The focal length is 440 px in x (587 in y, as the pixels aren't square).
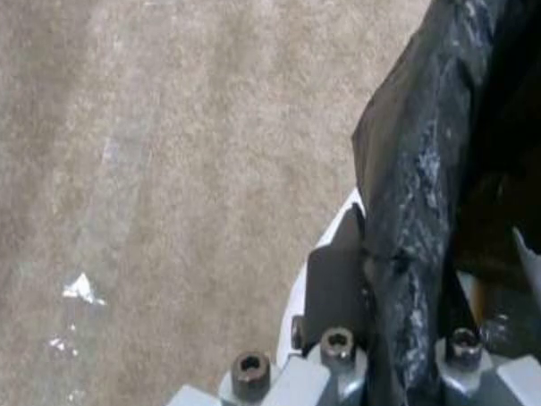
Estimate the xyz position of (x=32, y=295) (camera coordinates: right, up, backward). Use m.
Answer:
(-0.245, -0.074, -0.488)

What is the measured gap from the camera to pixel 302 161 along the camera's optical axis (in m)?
0.599

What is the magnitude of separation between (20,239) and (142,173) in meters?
0.137

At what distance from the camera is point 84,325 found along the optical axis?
483 mm

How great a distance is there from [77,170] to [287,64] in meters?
0.300

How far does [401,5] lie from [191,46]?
36.2 cm

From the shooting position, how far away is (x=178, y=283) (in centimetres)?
51.3

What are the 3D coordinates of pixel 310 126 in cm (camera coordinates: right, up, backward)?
(5.9, 8.1, -62.3)

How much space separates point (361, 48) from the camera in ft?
2.278

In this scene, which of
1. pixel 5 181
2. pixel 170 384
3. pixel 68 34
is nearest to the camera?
pixel 170 384

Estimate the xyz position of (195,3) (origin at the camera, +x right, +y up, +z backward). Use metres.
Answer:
(-0.106, 0.218, -0.672)

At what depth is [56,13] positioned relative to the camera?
2.059 ft

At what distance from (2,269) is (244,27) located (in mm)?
389

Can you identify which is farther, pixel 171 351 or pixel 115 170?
pixel 115 170

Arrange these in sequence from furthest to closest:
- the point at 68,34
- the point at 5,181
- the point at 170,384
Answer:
the point at 68,34
the point at 5,181
the point at 170,384

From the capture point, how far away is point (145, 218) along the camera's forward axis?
0.537 meters

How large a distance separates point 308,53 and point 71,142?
1.100ft

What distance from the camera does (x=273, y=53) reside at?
2.165 feet

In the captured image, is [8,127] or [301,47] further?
[301,47]

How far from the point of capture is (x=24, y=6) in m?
0.624

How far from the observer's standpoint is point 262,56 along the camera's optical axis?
25.74 inches

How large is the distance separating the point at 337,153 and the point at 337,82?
96 millimetres

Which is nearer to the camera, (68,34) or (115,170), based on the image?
(115,170)
